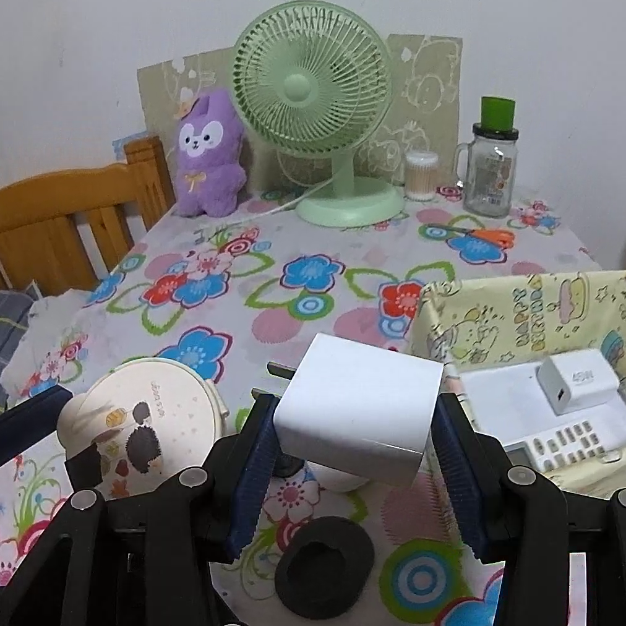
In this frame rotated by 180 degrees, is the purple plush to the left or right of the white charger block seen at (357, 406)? right
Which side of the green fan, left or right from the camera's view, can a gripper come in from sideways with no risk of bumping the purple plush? right
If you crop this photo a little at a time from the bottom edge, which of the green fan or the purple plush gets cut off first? the purple plush
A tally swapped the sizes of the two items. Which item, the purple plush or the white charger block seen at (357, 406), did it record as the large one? the white charger block
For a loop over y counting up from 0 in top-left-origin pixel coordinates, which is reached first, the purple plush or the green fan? the green fan
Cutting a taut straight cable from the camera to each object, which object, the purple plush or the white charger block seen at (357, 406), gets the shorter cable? the white charger block
